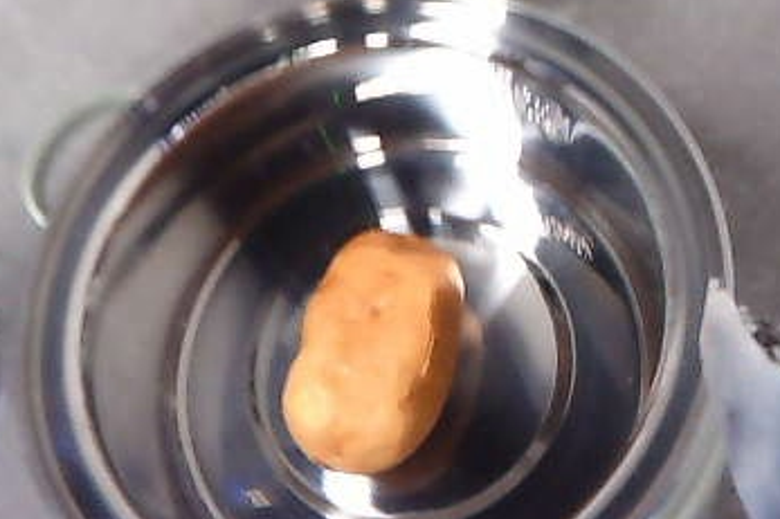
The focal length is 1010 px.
- Give me the range from the camera to the potato.
- About 13.9 inches
- Can I get the width of the potato?
- About 2.2 inches
- What's the overall length of the potato?
- About 3.4 inches
